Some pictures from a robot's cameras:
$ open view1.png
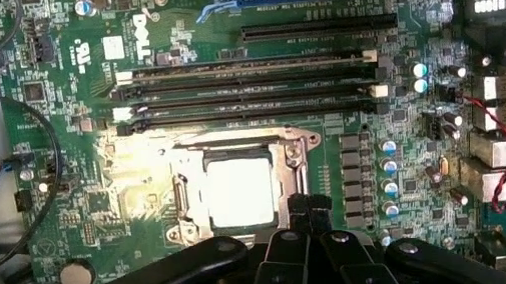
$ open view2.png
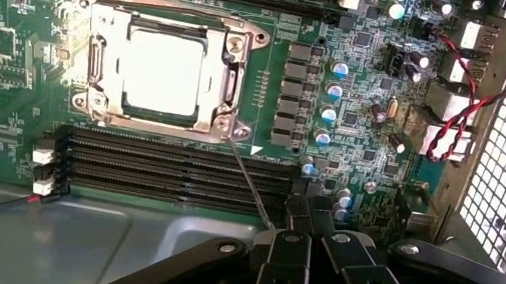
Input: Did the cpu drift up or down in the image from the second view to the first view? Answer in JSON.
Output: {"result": "down"}
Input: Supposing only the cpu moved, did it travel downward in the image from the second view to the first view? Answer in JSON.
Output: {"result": "yes"}
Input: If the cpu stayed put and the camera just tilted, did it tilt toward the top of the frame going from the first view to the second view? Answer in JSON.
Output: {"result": "no"}
